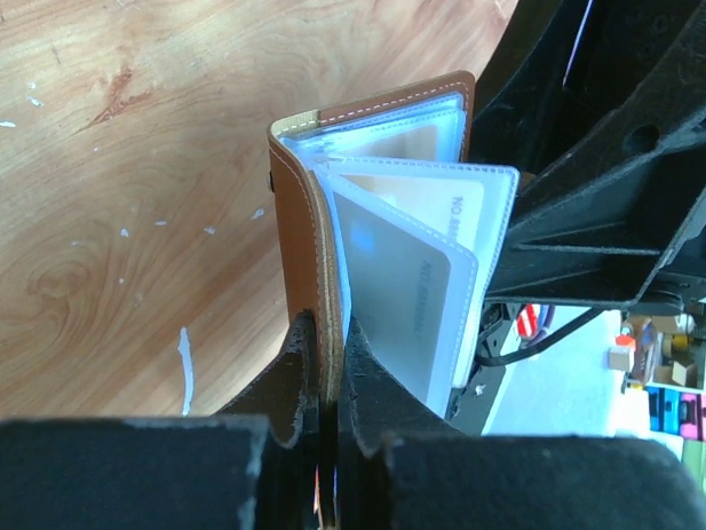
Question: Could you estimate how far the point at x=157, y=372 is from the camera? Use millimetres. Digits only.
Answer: 174

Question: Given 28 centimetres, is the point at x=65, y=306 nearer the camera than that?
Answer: Yep.

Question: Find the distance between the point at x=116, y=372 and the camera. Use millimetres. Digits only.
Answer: 162

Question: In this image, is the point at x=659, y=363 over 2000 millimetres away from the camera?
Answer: Yep.

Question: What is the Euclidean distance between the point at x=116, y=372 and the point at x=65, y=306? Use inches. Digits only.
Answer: 1.1

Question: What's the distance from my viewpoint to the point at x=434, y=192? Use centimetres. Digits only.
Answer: 13.6

